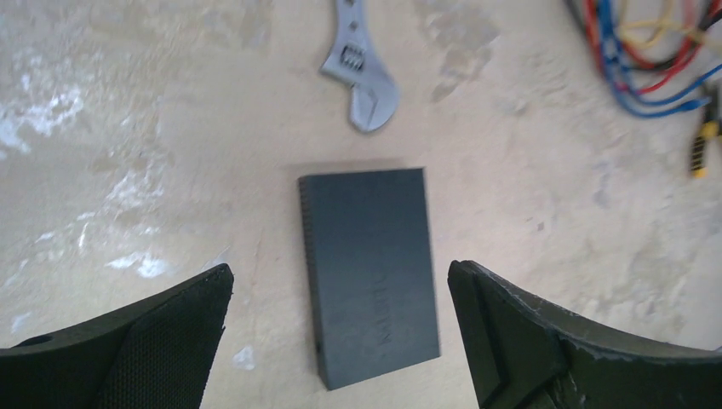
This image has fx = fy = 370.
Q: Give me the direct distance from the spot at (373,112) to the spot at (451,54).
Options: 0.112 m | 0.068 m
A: 0.112 m
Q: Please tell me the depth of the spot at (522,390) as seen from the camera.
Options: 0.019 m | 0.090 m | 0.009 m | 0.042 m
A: 0.090 m
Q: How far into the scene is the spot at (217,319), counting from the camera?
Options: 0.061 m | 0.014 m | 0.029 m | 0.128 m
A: 0.128 m
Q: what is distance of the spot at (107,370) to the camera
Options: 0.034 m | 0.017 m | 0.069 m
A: 0.069 m
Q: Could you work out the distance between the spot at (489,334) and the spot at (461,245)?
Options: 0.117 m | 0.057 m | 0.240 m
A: 0.240 m
